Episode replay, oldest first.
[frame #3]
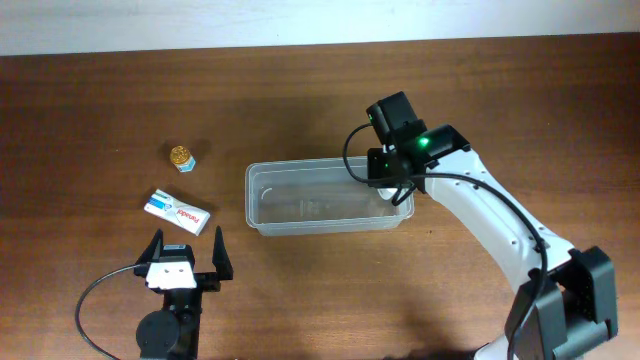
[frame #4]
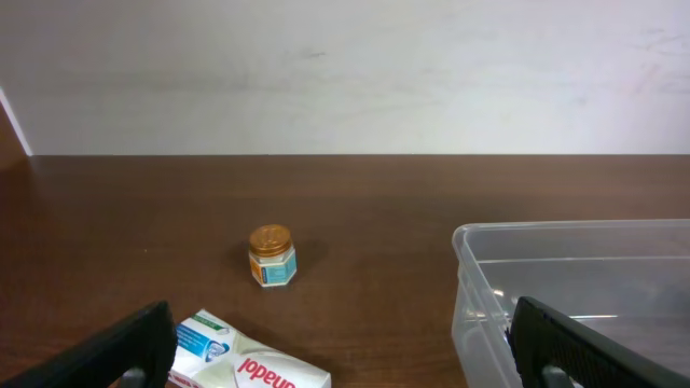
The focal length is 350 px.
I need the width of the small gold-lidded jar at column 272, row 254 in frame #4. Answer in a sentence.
To grasp the small gold-lidded jar at column 272, row 254 in frame #4, the gripper must open about 4.3 centimeters.
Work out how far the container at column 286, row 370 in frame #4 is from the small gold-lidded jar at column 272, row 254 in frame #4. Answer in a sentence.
In the real scene, the container at column 286, row 370 in frame #4 and the small gold-lidded jar at column 272, row 254 in frame #4 are separated by 11.2 centimeters, point to point.
